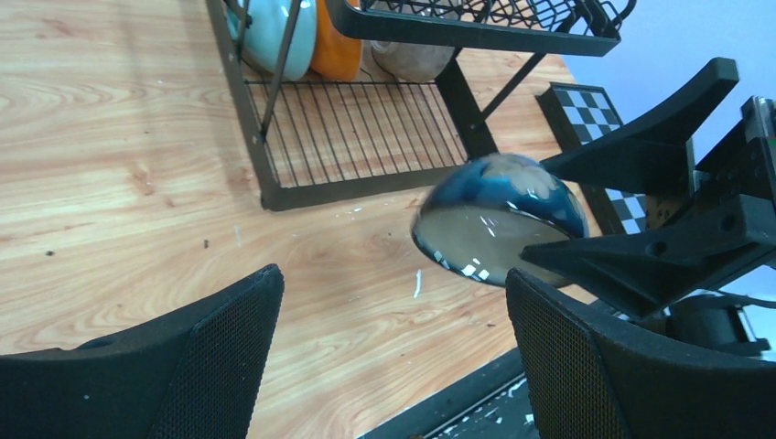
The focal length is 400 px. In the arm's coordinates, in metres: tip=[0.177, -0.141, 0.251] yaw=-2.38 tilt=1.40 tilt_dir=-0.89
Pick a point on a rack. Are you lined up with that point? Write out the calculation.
Rack: pixel (370, 136)
Spot straight below the gripper: (275, 365)
Error right in the image ≈ 0.072 m
Error up in the image ≈ 0.280 m
Image right, in the arm's axes = (cos(yaw), sin(yaw)) = (cos(-2.38), sin(-2.38)) = (-0.724, -0.690)
Image up, in the arm's axes = (-sin(yaw), cos(yaw)) = (0.690, -0.724)
Move = error right · image right + error up · image up = 0.072 · (-0.724, -0.690) + 0.280 · (0.690, -0.724) = (0.141, -0.252) m
Target = tip + move = (0.177, -0.141) + (0.141, -0.252) = (0.318, -0.393) m
Distance to move = √(0.141² + (-0.252)²) = 0.289 m
Lined up (within 0.02 m)? 0.289 ≥ 0.02, so no
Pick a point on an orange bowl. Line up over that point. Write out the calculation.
Orange bowl: pixel (335, 63)
Spot straight below the gripper: (275, 365)
Error right in the image ≈ 0.003 m
Error up in the image ≈ 0.306 m
Image right, in the arm's axes = (cos(yaw), sin(yaw)) = (cos(-2.38), sin(-2.38)) = (-0.724, -0.690)
Image up, in the arm's axes = (-sin(yaw), cos(yaw)) = (0.690, -0.724)
Move = error right · image right + error up · image up = 0.003 · (-0.724, -0.690) + 0.306 · (0.690, -0.724) = (0.209, -0.224) m
Target = tip + move = (0.177, -0.141) + (0.209, -0.224) = (0.386, -0.365) m
Distance to move = √(0.209² + (-0.224)²) = 0.306 m
Lined up before moving (within 0.02 m)? 0.306 ≥ 0.02, so no
